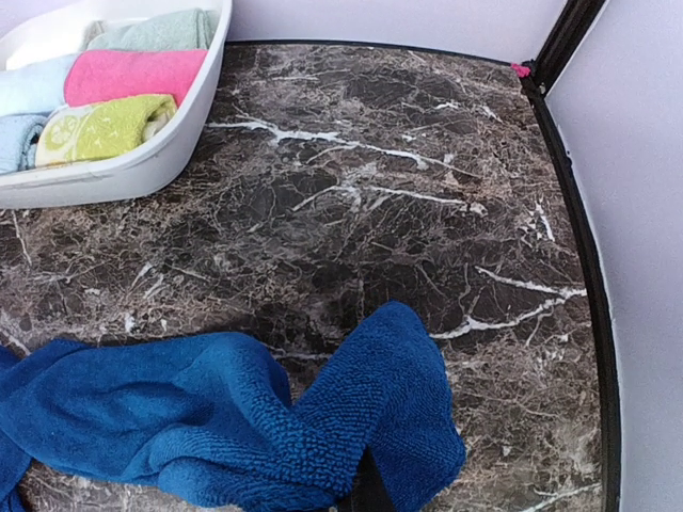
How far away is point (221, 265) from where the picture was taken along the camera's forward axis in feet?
0.893

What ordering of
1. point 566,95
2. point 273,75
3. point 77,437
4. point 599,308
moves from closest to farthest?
point 77,437 < point 599,308 < point 273,75 < point 566,95

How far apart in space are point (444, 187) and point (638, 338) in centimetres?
26.0

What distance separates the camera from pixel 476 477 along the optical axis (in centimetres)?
22.0

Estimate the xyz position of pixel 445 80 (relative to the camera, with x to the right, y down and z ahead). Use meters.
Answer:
(0.127, -0.196, 0.363)

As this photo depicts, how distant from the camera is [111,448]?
20.3cm

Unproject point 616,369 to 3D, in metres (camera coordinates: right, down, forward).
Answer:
(0.303, 0.120, 0.295)

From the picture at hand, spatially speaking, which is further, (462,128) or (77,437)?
(462,128)

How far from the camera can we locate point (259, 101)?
0.336 m

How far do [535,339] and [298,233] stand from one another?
0.692 ft

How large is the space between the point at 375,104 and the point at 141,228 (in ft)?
0.815

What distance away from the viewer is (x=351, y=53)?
0.371 meters

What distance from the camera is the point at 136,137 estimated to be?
226 mm

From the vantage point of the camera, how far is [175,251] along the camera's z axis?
27.4 centimetres

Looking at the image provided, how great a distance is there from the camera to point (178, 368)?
231 millimetres

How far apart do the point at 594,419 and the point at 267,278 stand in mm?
301

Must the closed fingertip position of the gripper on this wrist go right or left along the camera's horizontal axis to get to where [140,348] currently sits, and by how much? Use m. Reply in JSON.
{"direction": "left", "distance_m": 0.140}

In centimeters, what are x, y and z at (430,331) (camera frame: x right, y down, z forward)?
(7.3, 5.5, 26.0)

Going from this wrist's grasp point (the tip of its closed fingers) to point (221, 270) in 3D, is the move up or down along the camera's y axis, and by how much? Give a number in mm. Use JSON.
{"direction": "up", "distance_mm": 41}

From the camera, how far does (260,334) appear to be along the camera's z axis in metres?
0.254

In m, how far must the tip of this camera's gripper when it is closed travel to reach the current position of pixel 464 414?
0.185

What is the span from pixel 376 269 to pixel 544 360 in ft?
0.521

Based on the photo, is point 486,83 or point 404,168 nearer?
point 404,168

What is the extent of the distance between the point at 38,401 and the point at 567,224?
485mm

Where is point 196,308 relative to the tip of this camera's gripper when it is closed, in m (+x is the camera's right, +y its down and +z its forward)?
(-0.101, -0.013, 0.165)

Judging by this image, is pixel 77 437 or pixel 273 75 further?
pixel 273 75

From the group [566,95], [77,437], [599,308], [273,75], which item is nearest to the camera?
[77,437]
